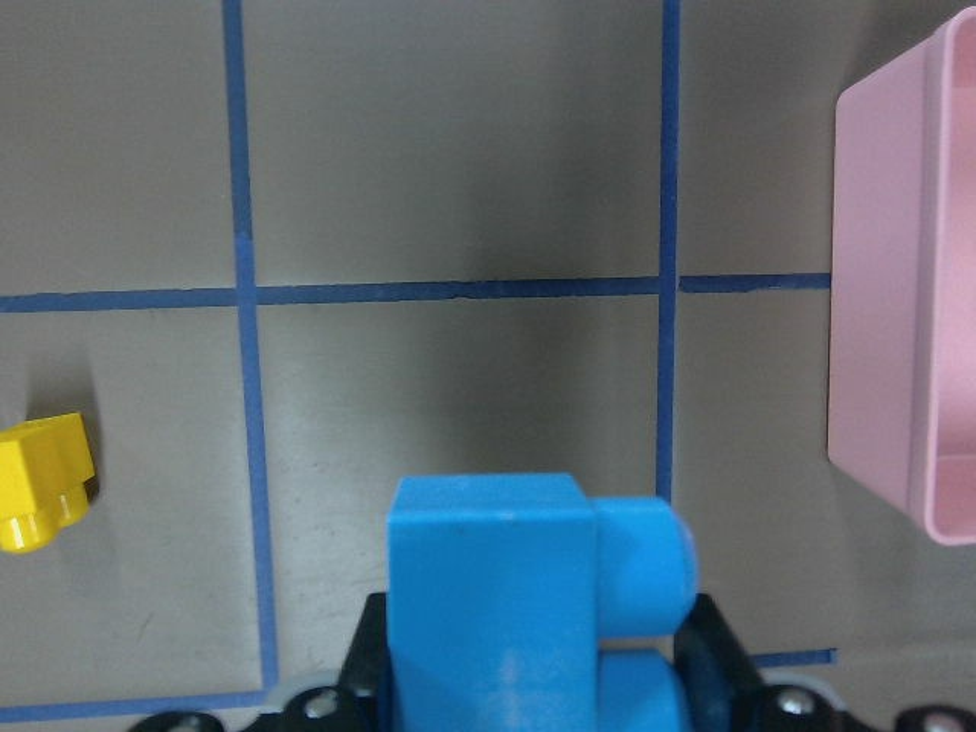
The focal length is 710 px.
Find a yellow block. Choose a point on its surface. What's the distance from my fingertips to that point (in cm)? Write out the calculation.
Where the fingertips would meet: at (546, 622), depth ≈ 16.0 cm
Yellow block: at (46, 456), depth ≈ 35.4 cm
Forward = object depth - fingertip depth = 35.4 - 16.0 = 19.4 cm
Right of the fingertips ≈ -23.6 cm
Down from the fingertips ≈ -1.3 cm
Straight-line distance = √(forward² + right² + down²) = √(19.4² + (-23.6)² + (-1.3)²) = 30.6 cm
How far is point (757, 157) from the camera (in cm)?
40.6
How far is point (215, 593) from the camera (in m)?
0.414
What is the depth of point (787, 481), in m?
0.435
